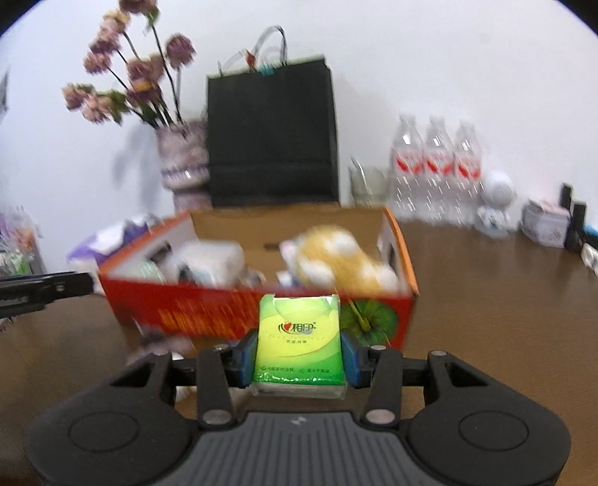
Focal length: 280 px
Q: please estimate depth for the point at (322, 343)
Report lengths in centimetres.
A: Approximately 12.6 centimetres
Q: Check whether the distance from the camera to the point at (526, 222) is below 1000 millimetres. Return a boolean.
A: True
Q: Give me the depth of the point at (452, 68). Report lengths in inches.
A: Approximately 15.7 inches
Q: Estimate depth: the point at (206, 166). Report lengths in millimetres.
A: Approximately 561 millimetres
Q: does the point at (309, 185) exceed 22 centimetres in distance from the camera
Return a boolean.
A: True
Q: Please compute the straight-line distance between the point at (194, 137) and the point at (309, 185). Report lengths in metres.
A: Approximately 0.278 metres
